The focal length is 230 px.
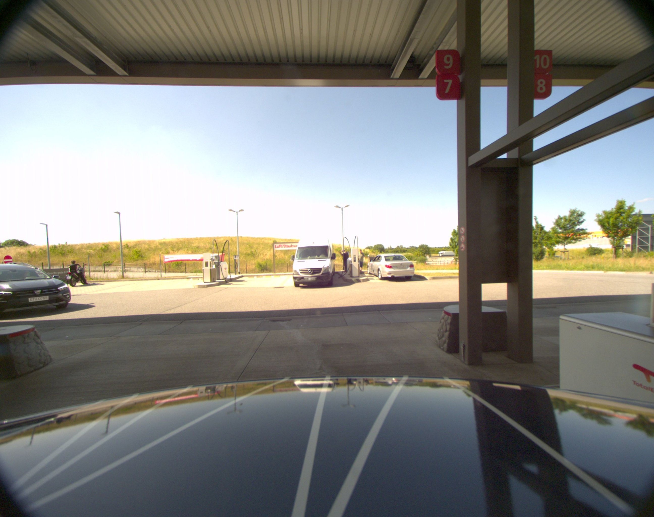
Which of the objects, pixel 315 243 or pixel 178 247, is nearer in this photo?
pixel 315 243

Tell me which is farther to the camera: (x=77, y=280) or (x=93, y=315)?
(x=77, y=280)

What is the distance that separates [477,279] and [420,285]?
9039 mm

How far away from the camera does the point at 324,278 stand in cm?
1093

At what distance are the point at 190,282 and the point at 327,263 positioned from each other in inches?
408

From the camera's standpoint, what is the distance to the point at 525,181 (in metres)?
2.85

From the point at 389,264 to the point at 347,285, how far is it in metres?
2.49

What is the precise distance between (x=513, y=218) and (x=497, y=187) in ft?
1.50

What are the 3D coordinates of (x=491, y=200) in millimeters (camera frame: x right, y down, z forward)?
(2176, -811, 3061)

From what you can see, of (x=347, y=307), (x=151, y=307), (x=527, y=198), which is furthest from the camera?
(x=151, y=307)

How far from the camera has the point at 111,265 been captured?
35.1 meters

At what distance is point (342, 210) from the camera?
1807 centimetres

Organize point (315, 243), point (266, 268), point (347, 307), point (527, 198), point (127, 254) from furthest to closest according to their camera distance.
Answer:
point (127, 254) → point (266, 268) → point (315, 243) → point (347, 307) → point (527, 198)

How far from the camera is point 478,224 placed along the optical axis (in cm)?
284

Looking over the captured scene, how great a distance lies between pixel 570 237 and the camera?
2566cm

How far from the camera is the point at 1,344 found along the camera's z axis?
318 cm

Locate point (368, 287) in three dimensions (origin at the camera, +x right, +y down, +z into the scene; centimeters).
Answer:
(195, 129, 1128)

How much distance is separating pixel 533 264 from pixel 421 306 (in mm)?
4320

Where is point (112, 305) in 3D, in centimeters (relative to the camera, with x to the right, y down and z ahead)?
(-828, 171, 882)

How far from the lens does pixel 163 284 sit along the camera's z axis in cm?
1480

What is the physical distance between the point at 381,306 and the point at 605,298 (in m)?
7.24

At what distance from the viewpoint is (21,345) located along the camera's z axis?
3.25 m

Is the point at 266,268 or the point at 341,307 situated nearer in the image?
the point at 341,307
